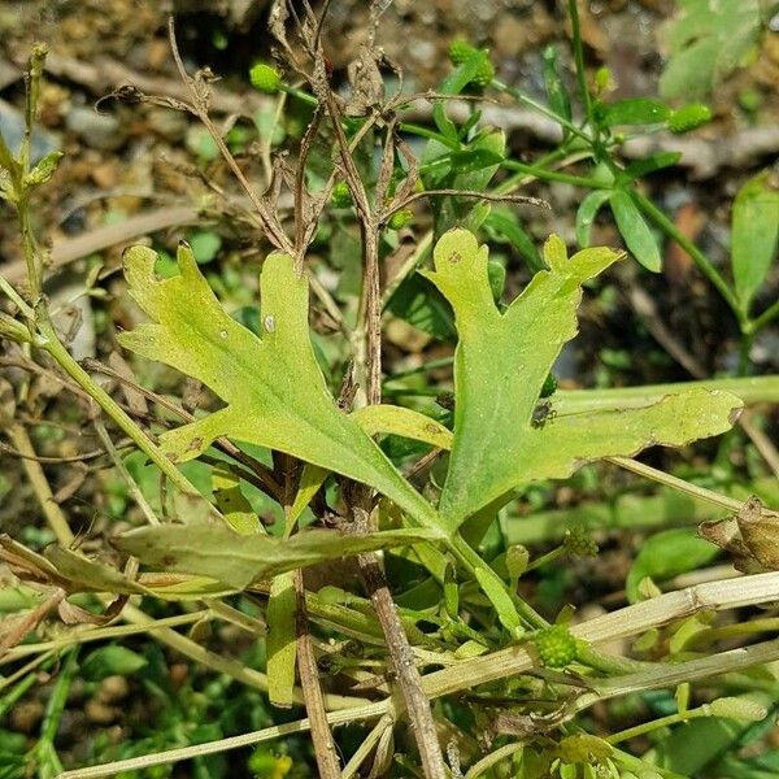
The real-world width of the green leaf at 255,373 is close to 30 millimeters.
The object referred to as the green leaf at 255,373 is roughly 55 millimeters long.
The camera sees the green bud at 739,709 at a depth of 233 millimeters.
